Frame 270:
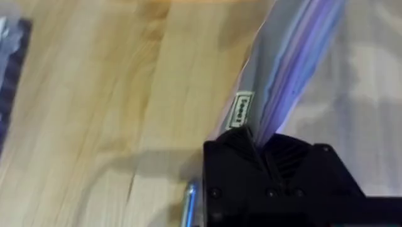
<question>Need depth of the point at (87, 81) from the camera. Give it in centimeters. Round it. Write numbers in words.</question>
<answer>twenty-nine centimetres</answer>
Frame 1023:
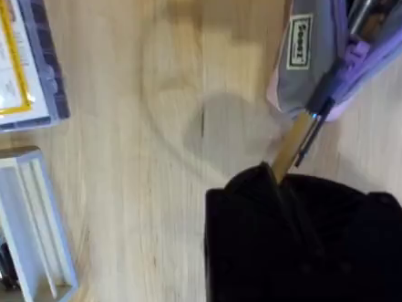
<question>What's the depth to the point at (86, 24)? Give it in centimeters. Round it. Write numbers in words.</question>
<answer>thirty-four centimetres</answer>
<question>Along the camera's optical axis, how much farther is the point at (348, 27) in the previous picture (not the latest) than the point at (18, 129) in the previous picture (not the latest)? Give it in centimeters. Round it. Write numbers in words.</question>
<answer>five centimetres</answer>
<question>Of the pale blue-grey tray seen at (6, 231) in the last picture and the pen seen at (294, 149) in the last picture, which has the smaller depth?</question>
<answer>the pen</answer>
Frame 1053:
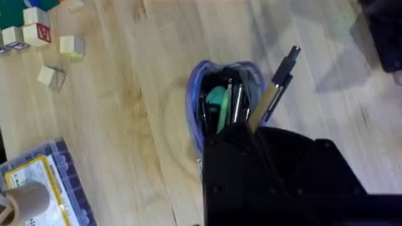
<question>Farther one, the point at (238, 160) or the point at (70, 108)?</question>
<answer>the point at (70, 108)</answer>
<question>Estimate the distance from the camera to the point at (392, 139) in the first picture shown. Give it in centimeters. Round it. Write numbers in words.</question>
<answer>twenty-seven centimetres</answer>
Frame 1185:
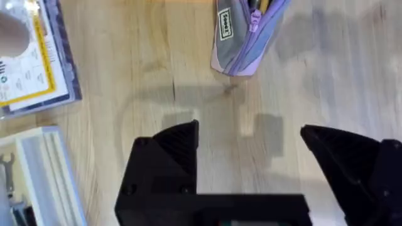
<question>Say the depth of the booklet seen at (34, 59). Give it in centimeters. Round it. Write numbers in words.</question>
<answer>thirty-four centimetres</answer>
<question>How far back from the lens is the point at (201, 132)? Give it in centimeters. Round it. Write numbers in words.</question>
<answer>thirty-six centimetres</answer>
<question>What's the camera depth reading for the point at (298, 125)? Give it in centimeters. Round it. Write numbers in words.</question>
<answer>thirty-six centimetres</answer>
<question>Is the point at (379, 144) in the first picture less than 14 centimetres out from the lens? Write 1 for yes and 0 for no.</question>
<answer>0</answer>
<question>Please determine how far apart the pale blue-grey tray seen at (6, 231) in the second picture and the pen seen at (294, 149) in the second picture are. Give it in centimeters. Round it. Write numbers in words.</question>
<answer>thirty-four centimetres</answer>
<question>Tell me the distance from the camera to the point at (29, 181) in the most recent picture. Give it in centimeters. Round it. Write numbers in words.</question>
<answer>thirty-three centimetres</answer>
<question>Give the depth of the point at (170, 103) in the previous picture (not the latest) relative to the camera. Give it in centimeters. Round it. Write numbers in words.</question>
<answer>forty-one centimetres</answer>
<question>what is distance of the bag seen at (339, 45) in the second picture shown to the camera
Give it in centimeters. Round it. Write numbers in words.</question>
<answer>twenty-two centimetres</answer>
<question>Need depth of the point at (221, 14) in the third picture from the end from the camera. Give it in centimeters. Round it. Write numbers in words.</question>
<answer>thirty-one centimetres</answer>
